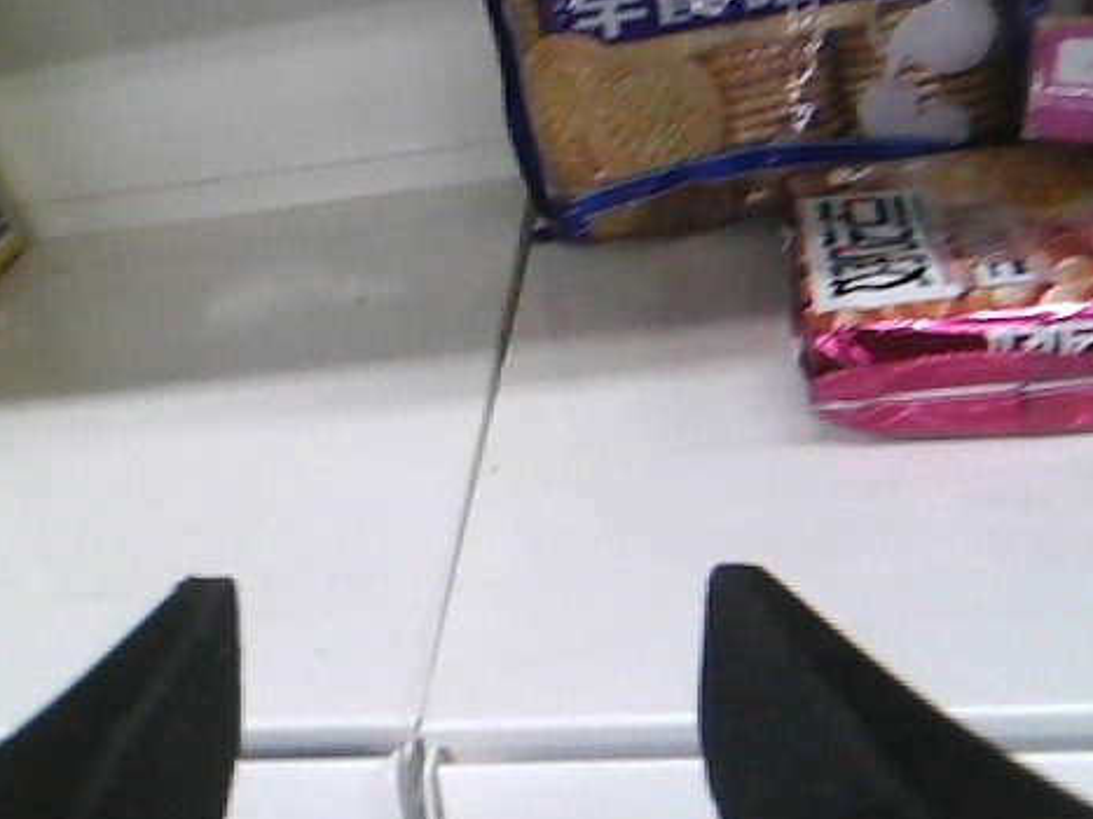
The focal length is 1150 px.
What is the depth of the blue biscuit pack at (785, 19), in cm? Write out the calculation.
Real span ≈ 17.7 cm
Edge pixels: (498, 43), (997, 2)
Span in the image = √((997 - 498)² + (43 - 2)²) = 501 px
Distance = focal length × real span / span in the image = 1150 × 17.7 / 501 = 40.6 cm
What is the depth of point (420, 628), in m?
0.293
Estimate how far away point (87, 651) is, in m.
0.314
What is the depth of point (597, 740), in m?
0.245
